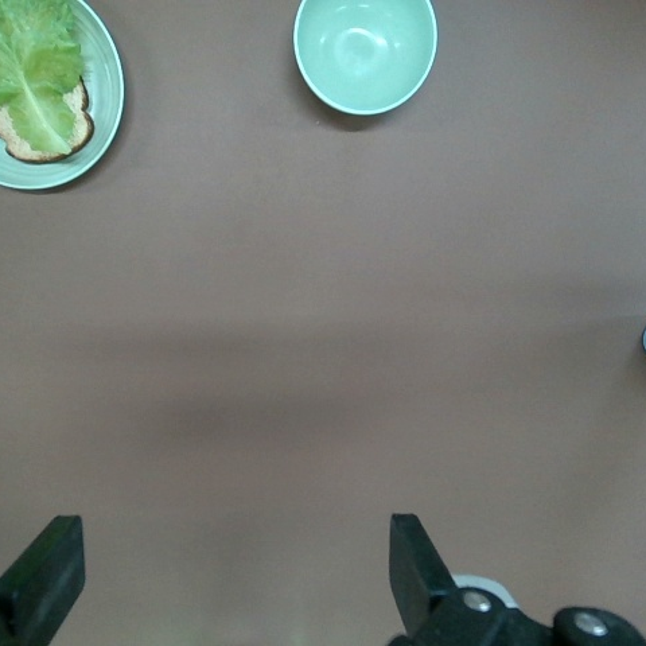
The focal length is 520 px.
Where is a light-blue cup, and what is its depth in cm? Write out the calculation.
Pixel: (364, 53)
Endpoints: (296, 57), (434, 57)
Size in pixels = 434 - 296 = 138 px
Real size ≈ 13.0 cm
Distance = focal length × real size / size in pixels = 520 × 13.0 / 138 = 49.0 cm
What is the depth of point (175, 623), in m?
0.662
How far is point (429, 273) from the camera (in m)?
0.579
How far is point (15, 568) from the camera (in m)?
0.119
